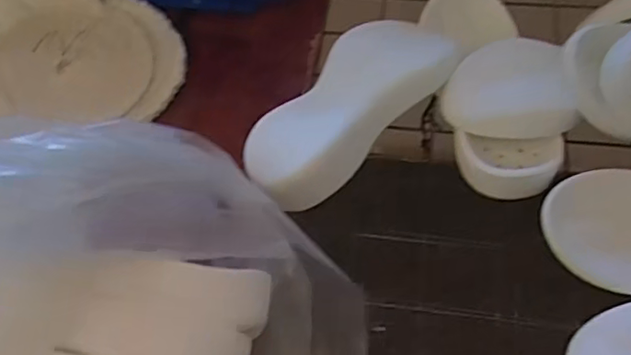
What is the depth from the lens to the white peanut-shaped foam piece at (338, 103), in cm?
58.8
